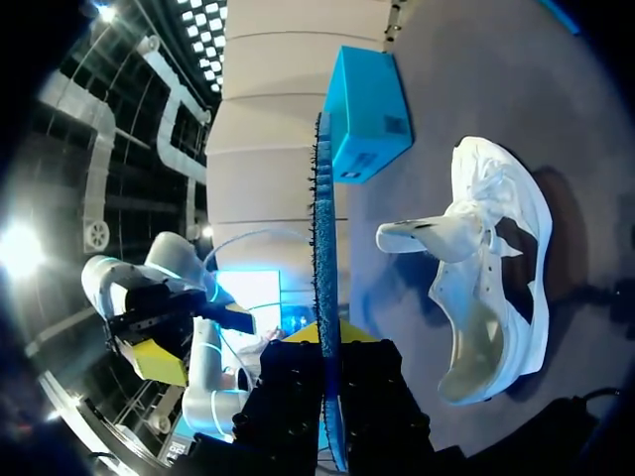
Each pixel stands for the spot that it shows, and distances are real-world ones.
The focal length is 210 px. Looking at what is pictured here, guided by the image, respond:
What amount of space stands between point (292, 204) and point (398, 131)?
160.2cm

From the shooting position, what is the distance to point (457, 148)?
7.85 inches

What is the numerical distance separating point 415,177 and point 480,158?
239 mm

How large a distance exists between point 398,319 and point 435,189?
1.071 ft

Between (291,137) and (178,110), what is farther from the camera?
(178,110)

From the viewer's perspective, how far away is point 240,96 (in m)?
1.72

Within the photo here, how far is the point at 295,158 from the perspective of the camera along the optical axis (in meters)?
1.77

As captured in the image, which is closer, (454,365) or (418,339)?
(454,365)

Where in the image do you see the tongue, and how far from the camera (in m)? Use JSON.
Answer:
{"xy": [427, 233], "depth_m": 0.121}

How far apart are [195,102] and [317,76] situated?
17.279ft

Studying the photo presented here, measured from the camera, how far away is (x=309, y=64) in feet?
5.29

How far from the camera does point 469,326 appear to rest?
0.17 metres

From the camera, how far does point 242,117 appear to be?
1694 millimetres

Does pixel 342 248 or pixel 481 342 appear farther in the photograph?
pixel 342 248

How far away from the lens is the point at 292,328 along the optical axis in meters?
2.11

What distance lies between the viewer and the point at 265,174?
1.77m

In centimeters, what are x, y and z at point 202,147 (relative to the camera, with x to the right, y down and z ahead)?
(-389.4, -292.7, 496.6)

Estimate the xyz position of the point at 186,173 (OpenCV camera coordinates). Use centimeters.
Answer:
(-426.5, -207.8, 479.2)
